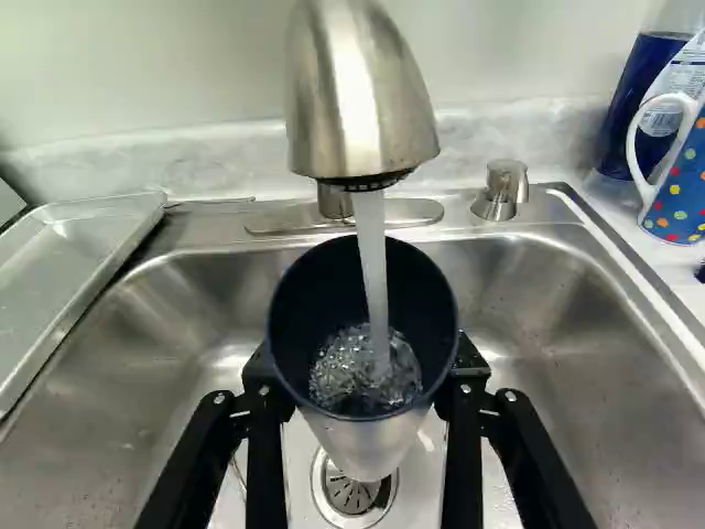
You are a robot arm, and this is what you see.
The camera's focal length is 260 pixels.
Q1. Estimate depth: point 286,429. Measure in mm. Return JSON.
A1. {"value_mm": 380}

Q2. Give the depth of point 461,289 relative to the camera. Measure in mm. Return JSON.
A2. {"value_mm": 368}

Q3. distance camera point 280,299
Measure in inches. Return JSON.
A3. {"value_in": 4.8}

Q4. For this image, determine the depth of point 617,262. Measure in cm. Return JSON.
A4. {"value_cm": 26.4}

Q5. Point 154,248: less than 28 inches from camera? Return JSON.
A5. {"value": true}

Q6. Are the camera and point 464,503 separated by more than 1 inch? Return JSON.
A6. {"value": true}

